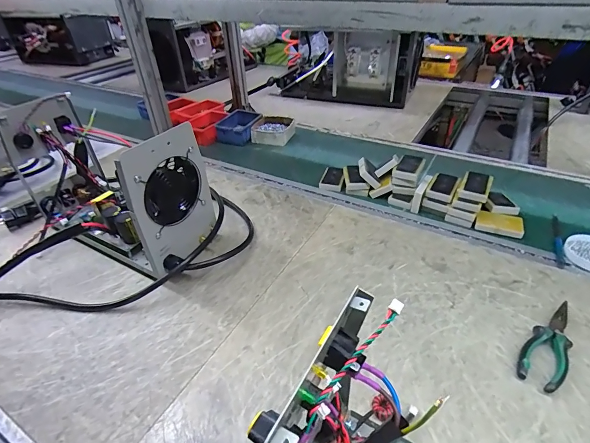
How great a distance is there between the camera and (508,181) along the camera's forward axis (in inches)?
31.46

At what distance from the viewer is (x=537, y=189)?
773 mm

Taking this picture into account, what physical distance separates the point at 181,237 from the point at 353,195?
388 mm

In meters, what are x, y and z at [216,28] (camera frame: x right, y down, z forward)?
(-0.327, -0.806, 1.443)

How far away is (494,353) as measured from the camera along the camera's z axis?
0.47 m

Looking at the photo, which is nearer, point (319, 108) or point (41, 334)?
point (41, 334)

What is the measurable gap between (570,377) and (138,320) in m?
0.60

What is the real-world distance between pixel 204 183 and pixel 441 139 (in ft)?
4.20

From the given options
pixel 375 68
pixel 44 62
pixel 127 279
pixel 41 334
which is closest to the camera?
pixel 41 334

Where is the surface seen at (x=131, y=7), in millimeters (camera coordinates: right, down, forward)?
(-366, -478, 773)

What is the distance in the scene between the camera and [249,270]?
616 mm

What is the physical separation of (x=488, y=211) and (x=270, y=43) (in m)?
1.53

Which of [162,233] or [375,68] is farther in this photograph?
[375,68]

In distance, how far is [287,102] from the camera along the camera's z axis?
1.32 m

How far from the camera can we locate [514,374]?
45.0cm

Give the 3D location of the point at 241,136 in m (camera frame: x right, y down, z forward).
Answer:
(-0.157, -0.248, 1.008)

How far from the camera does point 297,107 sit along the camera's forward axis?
1.29 meters

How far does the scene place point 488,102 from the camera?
124.0cm

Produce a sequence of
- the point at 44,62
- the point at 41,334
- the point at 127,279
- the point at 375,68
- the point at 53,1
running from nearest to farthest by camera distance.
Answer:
the point at 41,334
the point at 127,279
the point at 53,1
the point at 375,68
the point at 44,62

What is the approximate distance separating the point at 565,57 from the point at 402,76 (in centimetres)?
135.2

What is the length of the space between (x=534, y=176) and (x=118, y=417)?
3.091 ft

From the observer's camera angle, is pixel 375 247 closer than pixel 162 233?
No

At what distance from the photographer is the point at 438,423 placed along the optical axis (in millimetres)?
408
